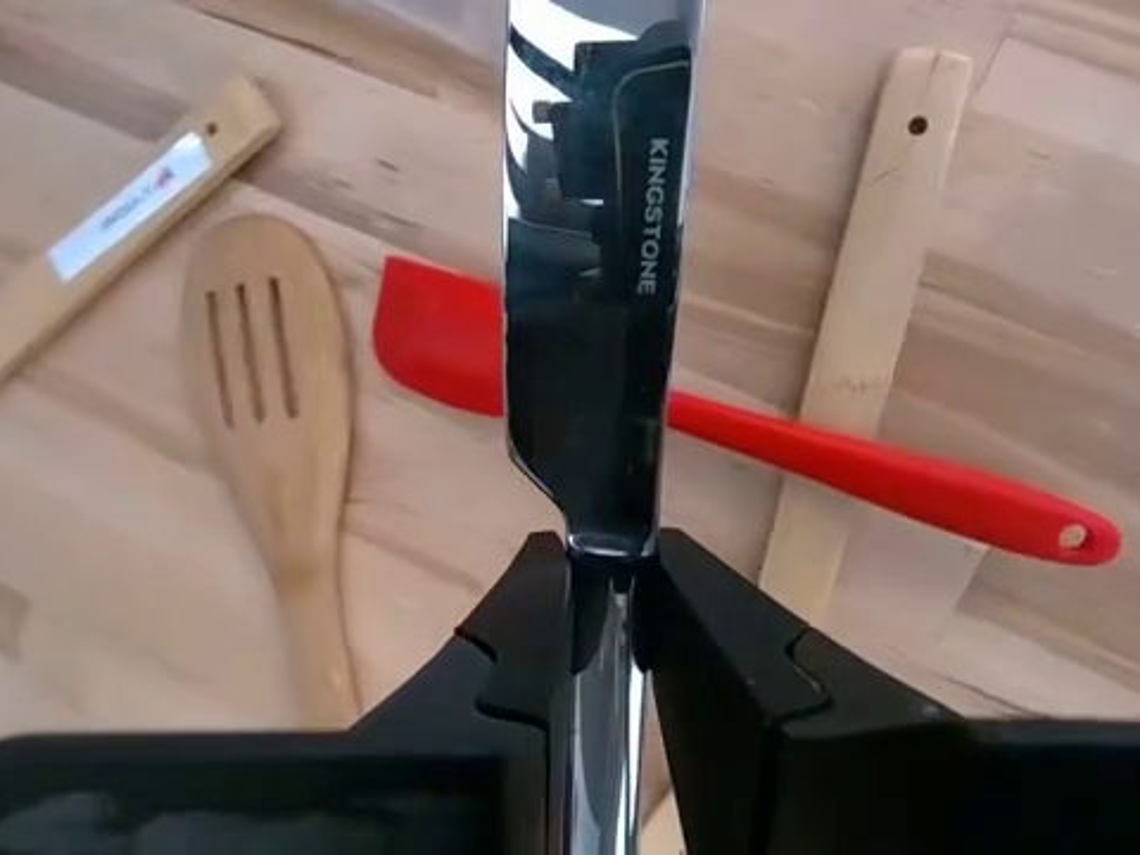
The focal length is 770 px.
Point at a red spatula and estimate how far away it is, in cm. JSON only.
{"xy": [440, 307], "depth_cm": 23.1}
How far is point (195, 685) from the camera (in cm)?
28.5
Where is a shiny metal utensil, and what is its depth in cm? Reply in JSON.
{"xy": [599, 51], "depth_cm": 7.7}
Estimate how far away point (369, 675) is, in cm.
26.4
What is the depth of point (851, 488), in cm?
20.0
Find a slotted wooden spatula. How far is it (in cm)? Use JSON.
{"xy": [267, 340], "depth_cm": 24.3}
